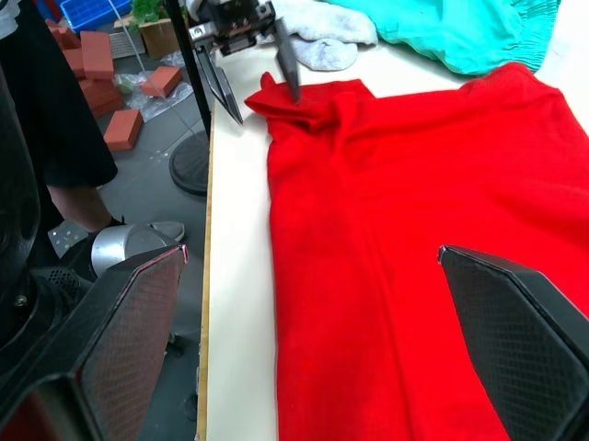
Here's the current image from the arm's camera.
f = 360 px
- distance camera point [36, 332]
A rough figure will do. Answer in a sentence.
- Point [36, 332] sits about 26 cm away.
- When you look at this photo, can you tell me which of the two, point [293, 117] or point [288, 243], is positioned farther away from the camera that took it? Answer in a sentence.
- The farther one is point [293, 117].
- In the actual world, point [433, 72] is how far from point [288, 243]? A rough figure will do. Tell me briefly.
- About 28 cm, straight-line.
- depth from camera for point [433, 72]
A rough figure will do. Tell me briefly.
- Maybe 39 cm.
